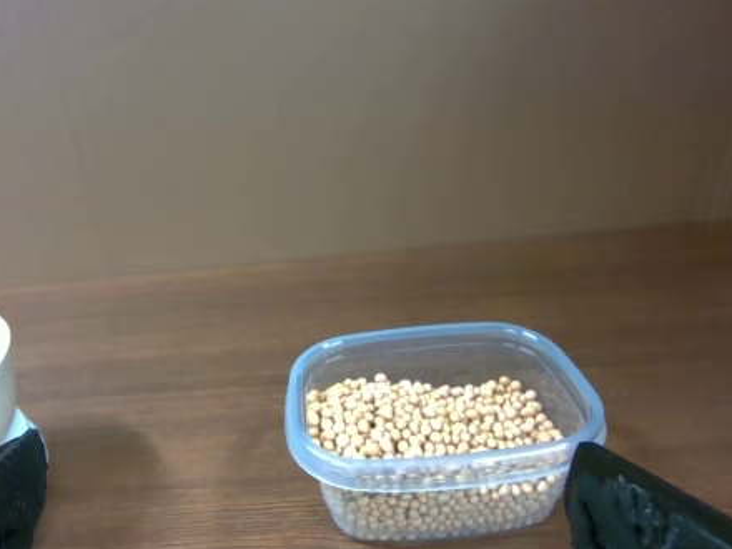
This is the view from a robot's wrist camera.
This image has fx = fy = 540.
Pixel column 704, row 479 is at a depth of 13.1 in.
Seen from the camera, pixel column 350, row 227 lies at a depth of 24.5 in.
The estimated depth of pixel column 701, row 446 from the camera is 14.0 in.
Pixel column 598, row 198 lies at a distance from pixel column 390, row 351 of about 16.5 in.
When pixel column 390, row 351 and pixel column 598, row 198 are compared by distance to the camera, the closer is pixel column 390, row 351.
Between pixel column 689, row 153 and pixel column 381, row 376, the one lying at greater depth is pixel column 689, row 153.
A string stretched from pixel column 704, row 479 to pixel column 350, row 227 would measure 15.7 in.
